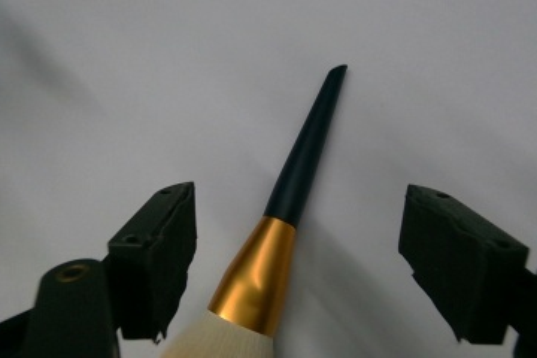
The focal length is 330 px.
How wide is the gold ferrule where the fingers would close on it?
2.5 cm
What's the overall length of the gold ferrule?
4.5 cm
